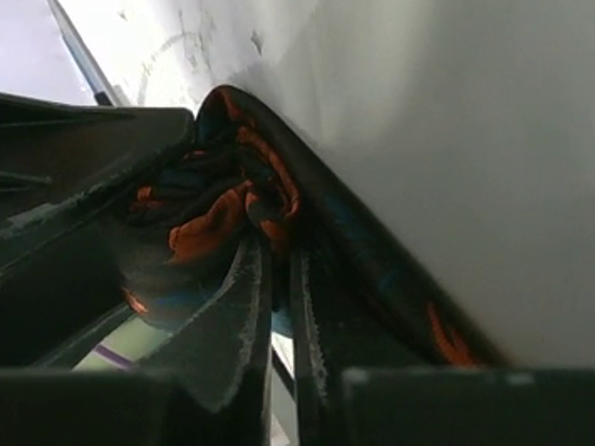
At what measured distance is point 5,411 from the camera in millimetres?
34

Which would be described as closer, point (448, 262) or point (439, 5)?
point (439, 5)

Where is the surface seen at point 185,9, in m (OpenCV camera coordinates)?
(-0.029, -0.055, 0.165)

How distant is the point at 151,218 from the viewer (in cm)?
14.9

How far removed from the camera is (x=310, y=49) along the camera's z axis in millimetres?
103

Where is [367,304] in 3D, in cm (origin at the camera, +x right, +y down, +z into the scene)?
(1.2, 1.4, 11.5)

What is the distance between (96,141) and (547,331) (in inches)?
4.26

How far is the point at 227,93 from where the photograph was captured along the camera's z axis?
0.15 meters

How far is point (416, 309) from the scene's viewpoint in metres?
0.11

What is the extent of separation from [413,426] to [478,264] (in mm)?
58

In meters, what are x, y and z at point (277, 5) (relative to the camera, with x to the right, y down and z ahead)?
(-0.003, -0.036, 0.107)

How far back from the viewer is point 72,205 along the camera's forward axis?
0.14 metres

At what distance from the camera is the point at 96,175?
14.2 centimetres

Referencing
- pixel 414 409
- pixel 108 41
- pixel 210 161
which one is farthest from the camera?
pixel 108 41

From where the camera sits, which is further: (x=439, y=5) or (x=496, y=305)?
(x=496, y=305)

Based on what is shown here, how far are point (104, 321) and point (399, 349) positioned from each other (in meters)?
0.10

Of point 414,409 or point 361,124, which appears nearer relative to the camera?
point 414,409

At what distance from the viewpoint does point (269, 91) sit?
0.14m

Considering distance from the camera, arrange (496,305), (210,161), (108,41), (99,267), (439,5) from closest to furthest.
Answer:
(439,5)
(496,305)
(210,161)
(99,267)
(108,41)

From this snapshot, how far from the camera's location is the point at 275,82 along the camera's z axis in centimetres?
12.8

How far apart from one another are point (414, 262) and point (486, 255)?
0.081 feet

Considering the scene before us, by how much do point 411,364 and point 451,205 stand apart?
0.02m

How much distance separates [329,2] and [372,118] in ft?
0.06
